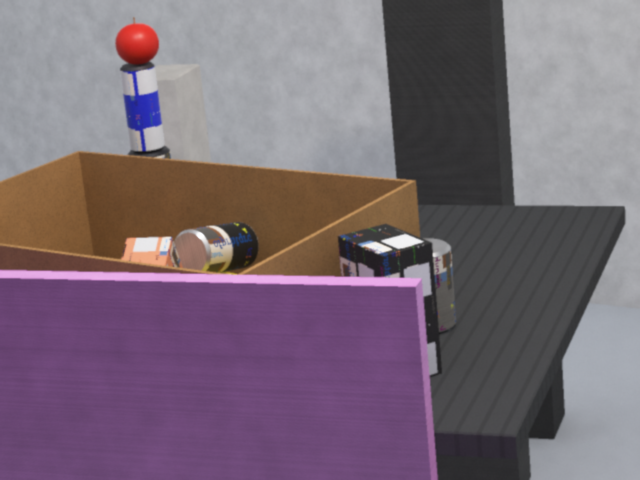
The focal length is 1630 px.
1. Does the camera see the spot at (588, 234) at a greater distance than the spot at (449, 260)? Answer yes or no.
Yes.
2. How far does the spot at (105, 58) lie from the point of view of this shot? Answer in a sentence.
It's 517 cm away.
3. please estimate depth for the spot at (129, 40)
Tell me briefly.
About 243 cm.
4. Next, the distance between the spot at (129, 40) and the can at (218, 247). Tell me briefly.
Roughly 40 cm in a straight line.
5. camera to the can at (218, 247) distance pls
Answer in a sentence.
The can at (218, 247) sits about 222 cm away.
6. How far is the spot at (127, 230) from where the picture was taken? Answer in a sentence.
The depth is 248 cm.
7. Okay, the spot at (66, 228) versus the spot at (3, 170): which one's closer to the camera? Tell me briefly.
The spot at (66, 228), it seems.
